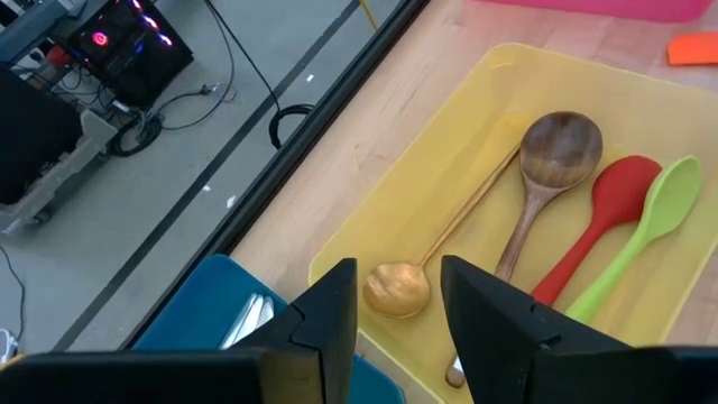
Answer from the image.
If an outpainting tool extended the scene outward past the slim brown handle at pixel (499, 168), away from the green spoon at pixel (674, 190), which border would grow, left or right?
left
Moving the slim brown handle at pixel (499, 168) away from the photo's centre by pushing: which side is the pusher on, left or right?
left
Which answer, left or right, is the true side of the gripper where the green spoon at pixel (674, 190) sits in the camera view?
right
Would the red spoon at pixel (624, 181) have to move rightward in the image to sit directly above or below the wooden spoon at pixel (397, 287)?
no
